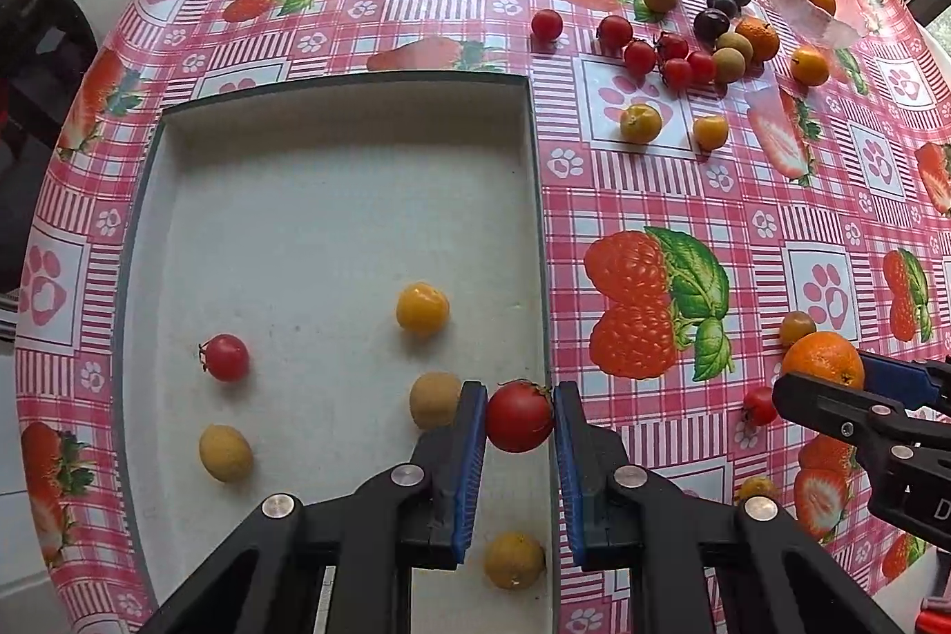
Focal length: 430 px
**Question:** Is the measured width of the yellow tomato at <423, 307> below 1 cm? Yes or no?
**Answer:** no

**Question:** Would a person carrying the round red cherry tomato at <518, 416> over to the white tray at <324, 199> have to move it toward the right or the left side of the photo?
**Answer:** left

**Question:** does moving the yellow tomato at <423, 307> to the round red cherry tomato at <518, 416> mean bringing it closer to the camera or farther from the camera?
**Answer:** closer

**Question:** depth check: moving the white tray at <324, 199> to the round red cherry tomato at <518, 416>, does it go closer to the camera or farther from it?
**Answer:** closer

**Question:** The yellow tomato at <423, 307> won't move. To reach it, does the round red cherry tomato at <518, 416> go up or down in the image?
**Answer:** up

